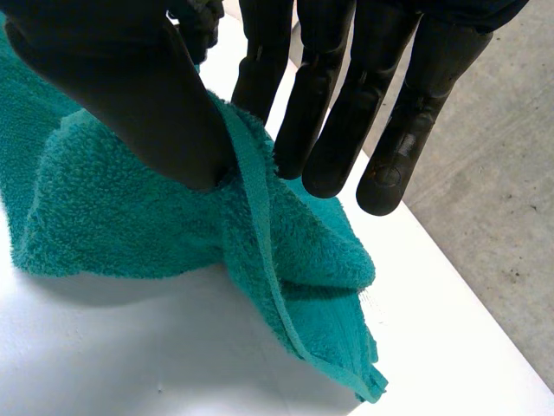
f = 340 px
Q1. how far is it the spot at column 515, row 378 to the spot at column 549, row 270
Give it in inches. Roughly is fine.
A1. 8 inches

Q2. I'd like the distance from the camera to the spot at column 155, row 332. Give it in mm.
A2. 195 millimeters

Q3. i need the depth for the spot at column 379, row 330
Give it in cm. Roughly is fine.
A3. 34 centimeters

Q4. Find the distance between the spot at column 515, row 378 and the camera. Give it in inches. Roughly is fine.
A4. 19 inches

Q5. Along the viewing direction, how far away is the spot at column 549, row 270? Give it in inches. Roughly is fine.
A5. 22 inches

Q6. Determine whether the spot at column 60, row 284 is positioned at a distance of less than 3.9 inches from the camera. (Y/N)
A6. N

